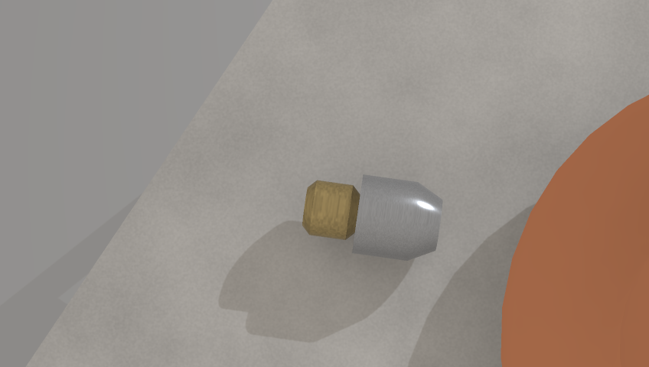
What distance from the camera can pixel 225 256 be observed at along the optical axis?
1.622 feet

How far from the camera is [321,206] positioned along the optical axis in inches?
18.85

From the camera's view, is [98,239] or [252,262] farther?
[98,239]

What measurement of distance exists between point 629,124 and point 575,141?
2.2cm

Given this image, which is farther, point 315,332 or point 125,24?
point 125,24

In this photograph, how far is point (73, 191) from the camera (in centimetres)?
78.9

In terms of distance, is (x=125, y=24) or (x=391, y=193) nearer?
(x=391, y=193)

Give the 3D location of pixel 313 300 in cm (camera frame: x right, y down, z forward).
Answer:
(-0.3, 3.1, 49.2)

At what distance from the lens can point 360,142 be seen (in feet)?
1.642

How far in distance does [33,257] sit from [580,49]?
1.132 ft

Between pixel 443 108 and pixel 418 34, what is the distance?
0.87 inches

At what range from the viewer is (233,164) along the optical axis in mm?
499

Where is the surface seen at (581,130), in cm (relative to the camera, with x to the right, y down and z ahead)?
(7.0, -1.4, 50.1)

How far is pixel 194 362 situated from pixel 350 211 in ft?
0.192

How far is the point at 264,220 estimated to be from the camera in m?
0.496

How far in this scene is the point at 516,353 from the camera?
1.546 ft

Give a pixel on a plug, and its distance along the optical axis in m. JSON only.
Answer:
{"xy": [376, 216], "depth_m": 0.475}

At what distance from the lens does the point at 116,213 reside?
787mm
